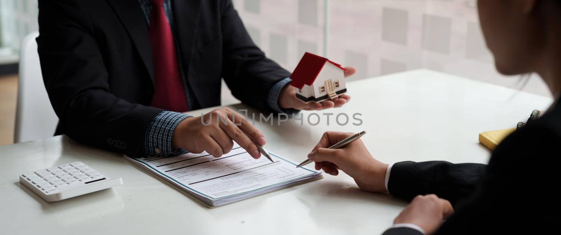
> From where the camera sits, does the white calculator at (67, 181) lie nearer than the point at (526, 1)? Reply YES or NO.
NO
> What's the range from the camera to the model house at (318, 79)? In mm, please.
It's roughly 1429 millimetres from the lens.
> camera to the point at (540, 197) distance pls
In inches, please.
The depth is 32.2 inches.
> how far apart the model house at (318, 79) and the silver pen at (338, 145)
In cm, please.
Around 22.7 centimetres.
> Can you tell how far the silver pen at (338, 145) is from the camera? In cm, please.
123.0 centimetres from the camera.
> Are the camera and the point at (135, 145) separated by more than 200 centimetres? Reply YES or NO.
NO
